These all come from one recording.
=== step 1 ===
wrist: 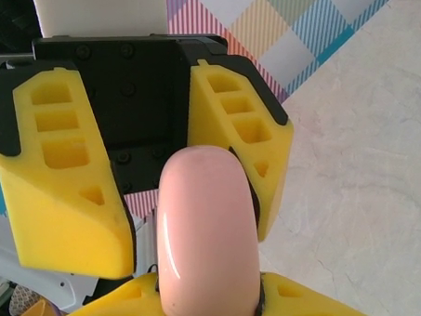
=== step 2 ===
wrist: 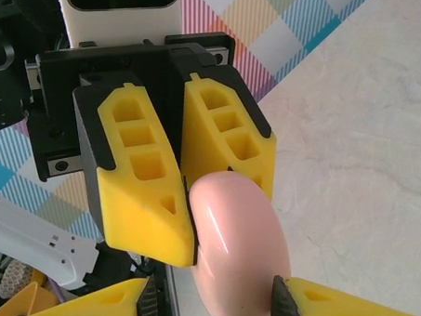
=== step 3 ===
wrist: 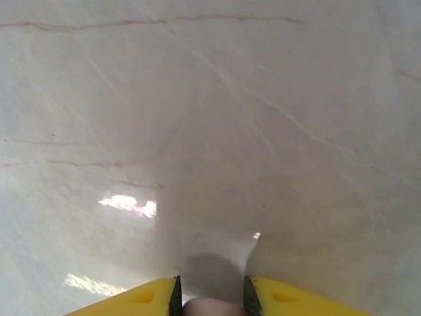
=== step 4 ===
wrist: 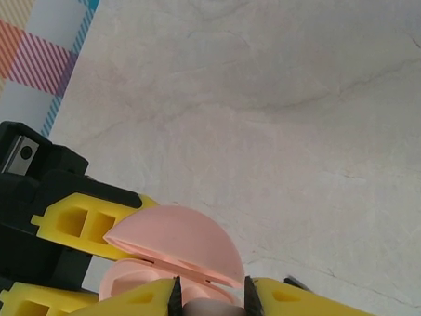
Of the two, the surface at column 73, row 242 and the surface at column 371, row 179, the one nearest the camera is the surface at column 73, row 242.
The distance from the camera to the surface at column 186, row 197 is 40.5 cm.
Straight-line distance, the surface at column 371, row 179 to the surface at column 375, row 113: 5.4 cm.
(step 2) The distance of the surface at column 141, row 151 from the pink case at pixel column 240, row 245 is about 4.6 cm.
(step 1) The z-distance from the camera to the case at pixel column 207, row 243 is 6.6 cm.
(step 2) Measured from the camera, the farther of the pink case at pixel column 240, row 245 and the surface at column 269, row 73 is the surface at column 269, row 73.
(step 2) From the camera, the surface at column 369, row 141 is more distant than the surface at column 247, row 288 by 38.8 cm.
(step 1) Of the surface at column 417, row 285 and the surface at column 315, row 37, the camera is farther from the surface at column 315, row 37.
